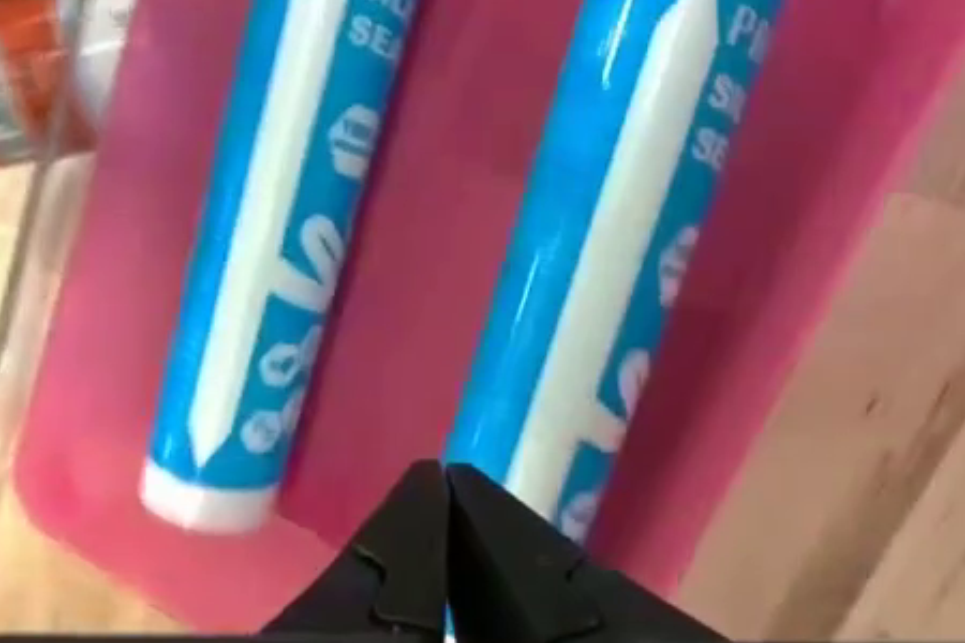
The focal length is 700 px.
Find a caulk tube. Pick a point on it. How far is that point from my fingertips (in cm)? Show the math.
Where the fingertips would meet: at (455, 500), depth: about 11.0 cm
Caulk tube: at (327, 31), depth: about 19.3 cm
Ahead = object depth - fingertip depth = 19.3 - 11.0 = 8.3 cm
Right of the fingertips: about -2.8 cm
Down from the fingertips: about -11.6 cm
Total distance = sqrt(ahead^2 + right^2 + down^2) = sqrt(8.3^2 + (-2.8)^2 + (-11.6)^2) = 14.5 cm
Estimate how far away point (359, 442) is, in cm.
25.2
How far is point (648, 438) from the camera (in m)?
0.217
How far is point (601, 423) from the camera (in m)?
0.179
